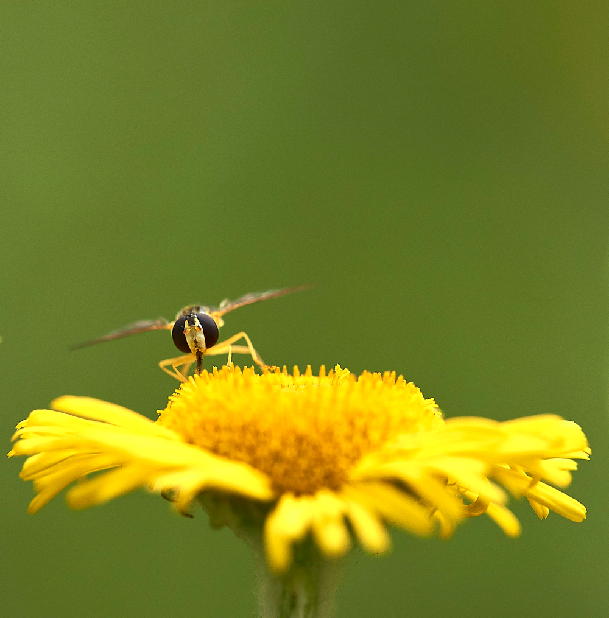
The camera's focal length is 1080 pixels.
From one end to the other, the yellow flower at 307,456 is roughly 2.7 cm.
